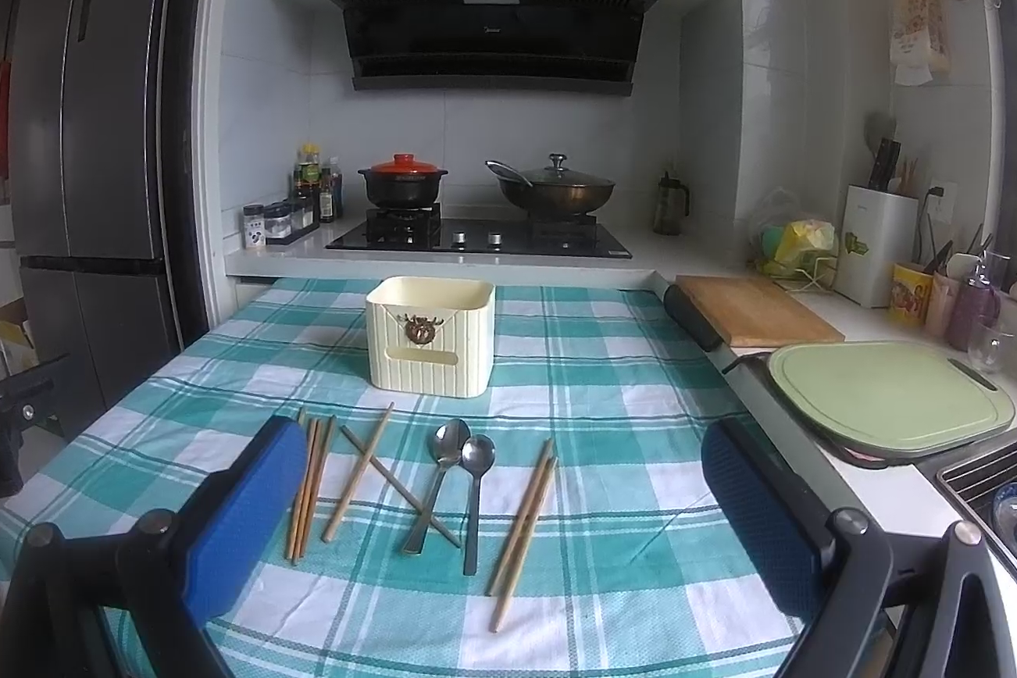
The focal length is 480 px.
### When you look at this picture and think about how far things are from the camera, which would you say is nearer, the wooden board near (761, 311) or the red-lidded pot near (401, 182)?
wooden board

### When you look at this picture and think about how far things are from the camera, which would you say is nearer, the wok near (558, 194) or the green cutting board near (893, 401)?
green cutting board

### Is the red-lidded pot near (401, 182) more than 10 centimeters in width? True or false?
True

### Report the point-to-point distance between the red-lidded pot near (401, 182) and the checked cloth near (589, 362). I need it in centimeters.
75.4

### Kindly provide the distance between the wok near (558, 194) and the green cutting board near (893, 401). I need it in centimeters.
90.6

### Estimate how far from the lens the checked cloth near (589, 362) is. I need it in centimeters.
73.6

